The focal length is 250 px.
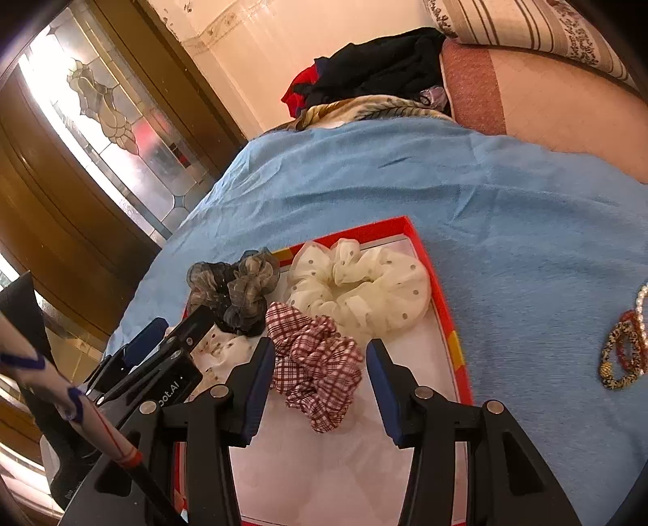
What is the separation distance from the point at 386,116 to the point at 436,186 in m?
0.262

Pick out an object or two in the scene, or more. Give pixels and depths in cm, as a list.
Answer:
- white patterned scrunchie [219,348]: 19.4 cm
- cream dotted scrunchie [361,287]: 18.7 cm
- red plaid scrunchie [316,364]: 13.8 cm
- red tray [432,445]: 5.2 cm
- grey-black sheer scrunchie [235,287]: 20.7 cm

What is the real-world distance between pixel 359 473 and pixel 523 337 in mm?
156

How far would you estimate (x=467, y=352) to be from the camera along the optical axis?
157mm

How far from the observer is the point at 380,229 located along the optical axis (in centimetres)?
23.4

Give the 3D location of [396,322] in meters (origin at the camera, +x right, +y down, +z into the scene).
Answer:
(0.056, 0.031, 0.174)

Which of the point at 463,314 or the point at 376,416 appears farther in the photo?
the point at 463,314

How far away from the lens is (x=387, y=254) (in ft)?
0.654

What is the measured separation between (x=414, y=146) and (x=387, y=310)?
11.60 inches

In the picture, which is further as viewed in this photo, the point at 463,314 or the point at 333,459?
the point at 463,314

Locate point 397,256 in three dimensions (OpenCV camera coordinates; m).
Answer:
(0.063, -0.020, 0.197)

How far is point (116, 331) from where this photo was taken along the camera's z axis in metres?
0.402

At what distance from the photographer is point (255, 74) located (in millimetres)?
704

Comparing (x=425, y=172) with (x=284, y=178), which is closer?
(x=425, y=172)

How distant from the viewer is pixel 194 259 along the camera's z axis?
388mm

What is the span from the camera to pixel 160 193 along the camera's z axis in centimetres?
73.5

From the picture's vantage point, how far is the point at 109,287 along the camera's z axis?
0.629 metres

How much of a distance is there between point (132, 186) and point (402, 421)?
962 millimetres
